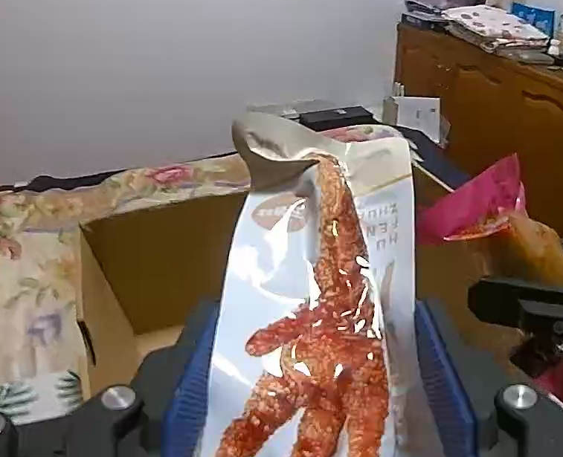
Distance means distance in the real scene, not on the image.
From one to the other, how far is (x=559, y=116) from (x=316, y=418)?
1627mm

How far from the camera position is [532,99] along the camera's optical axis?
4.753 feet

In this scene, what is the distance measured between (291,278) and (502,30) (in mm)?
1824

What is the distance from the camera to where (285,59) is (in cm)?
200.5

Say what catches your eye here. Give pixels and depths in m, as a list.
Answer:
- white packet (320,367): 0.112 m

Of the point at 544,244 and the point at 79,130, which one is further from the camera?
the point at 79,130

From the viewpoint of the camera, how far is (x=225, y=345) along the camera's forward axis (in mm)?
115

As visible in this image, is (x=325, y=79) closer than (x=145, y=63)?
No

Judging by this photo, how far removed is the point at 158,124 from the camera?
76.58 inches

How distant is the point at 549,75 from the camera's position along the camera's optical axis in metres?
1.352

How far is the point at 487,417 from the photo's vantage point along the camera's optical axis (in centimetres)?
7.4

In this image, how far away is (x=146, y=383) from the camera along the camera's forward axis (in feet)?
0.296

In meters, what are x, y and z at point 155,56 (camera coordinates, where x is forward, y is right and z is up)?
(1.774, -0.543, 0.708)

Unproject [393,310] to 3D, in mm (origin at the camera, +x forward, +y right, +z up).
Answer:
(128, 32, -24)

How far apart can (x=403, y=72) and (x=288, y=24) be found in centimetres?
65.9

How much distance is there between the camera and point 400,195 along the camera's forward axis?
0.497 ft

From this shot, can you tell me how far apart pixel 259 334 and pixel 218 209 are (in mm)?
262

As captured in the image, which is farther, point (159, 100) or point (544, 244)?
point (159, 100)
